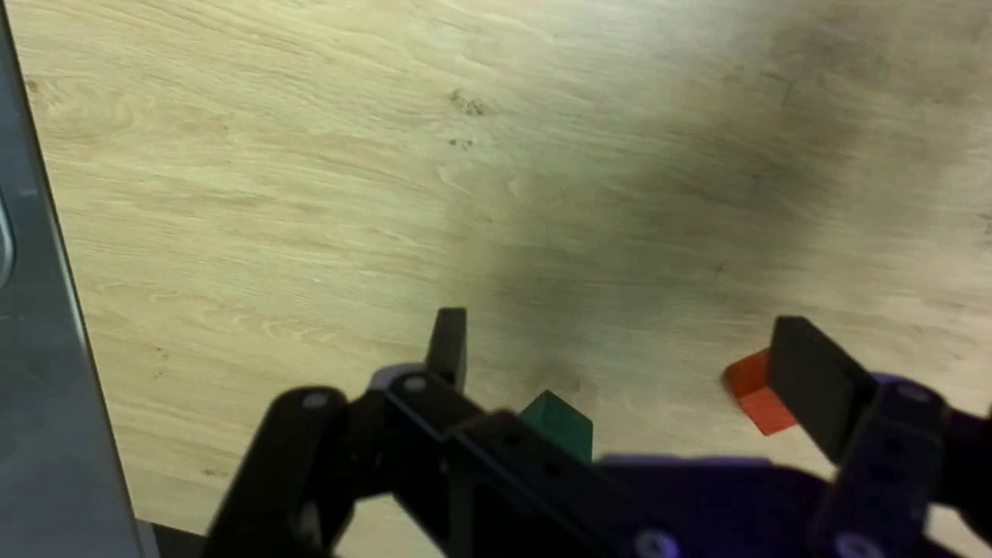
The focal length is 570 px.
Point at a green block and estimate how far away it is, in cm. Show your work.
Position in the image: (565, 425)
Edges: (531, 402), (592, 446)
Size in the image = √((592 − 531)² + (446 − 402)²) = 75 px
Real size ≈ 6.0 cm
Distance = focal length × real size ÷ size in the image = 570 × 6.0 ÷ 75 = 45.6 cm
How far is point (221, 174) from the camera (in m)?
0.430
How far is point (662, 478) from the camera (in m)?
0.093
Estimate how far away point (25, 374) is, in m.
0.577
